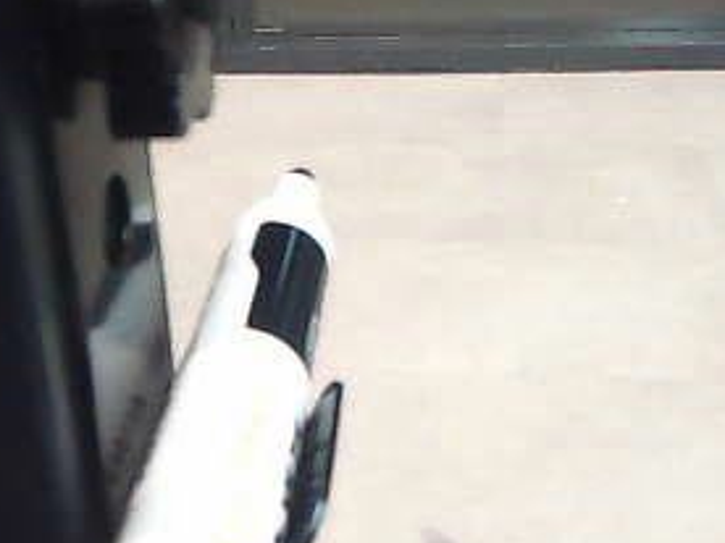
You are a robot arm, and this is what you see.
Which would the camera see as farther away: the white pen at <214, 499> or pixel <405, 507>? Pixel <405, 507>
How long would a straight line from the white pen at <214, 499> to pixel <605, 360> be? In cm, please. About 146.0cm
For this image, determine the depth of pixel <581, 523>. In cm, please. About 129.9cm
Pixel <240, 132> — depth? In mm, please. About 2110mm
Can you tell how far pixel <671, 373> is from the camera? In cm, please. About 150.8cm
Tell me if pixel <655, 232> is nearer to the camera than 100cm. No
